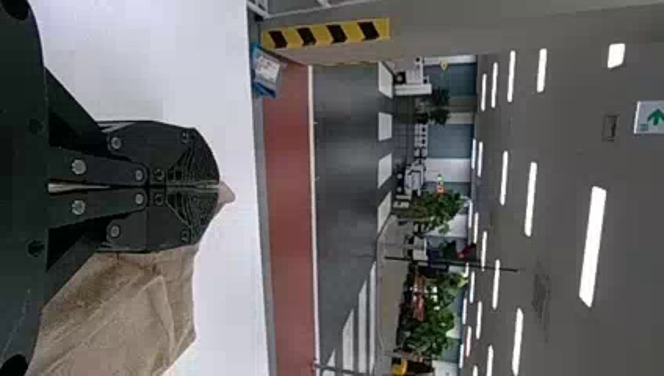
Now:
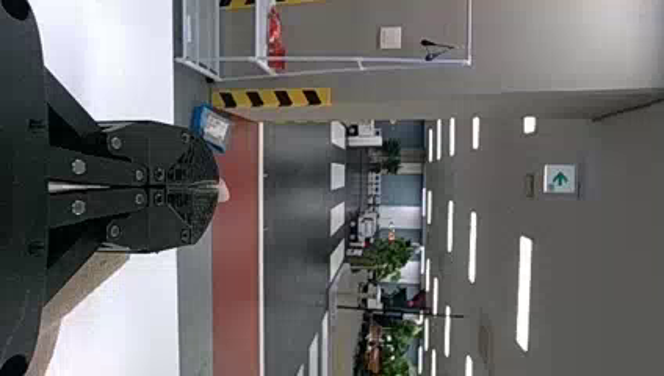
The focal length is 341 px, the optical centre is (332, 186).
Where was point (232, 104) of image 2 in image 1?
[282, 43]
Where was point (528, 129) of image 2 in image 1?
[614, 61]
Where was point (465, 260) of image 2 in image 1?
[521, 213]
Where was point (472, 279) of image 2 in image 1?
[528, 233]
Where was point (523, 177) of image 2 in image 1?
[603, 118]
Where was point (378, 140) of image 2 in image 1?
[427, 88]
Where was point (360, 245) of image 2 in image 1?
[407, 197]
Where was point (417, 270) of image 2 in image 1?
[464, 223]
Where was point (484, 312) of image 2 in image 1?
[541, 266]
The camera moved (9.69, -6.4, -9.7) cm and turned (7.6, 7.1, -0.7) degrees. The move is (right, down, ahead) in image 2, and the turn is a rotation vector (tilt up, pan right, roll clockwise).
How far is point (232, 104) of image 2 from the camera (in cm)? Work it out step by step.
Match in image 1: (282, 43)
Lens distortion: small
With the camera's turn undone = (282, 43) rotated by (-7.6, -7.1, 0.7) degrees = (243, 90)
Shift in y = 90 - 104 = -14 px
Pixels from centre = 90 - 186 = -96 px
Depth = (focal length × move down - pixels from centre × move ahead) / shift = (341 × (-6.4) - (-96) × (-9.7)) / (-14) = (-2182.4 - 931.2) / (-14) = -3113.6 / (-14) = 222.4 cm
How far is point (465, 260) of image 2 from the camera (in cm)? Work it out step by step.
Match in image 1: (521, 213)
Lens distortion: small
With the camera's turn undone = (521, 213) rotated by (-7.6, -7.1, 0.7) degrees = (471, 258)
Shift in x = 471 - 465 = 6 px, too small to triangulate
Depth by eye ≈ 662.5 cm
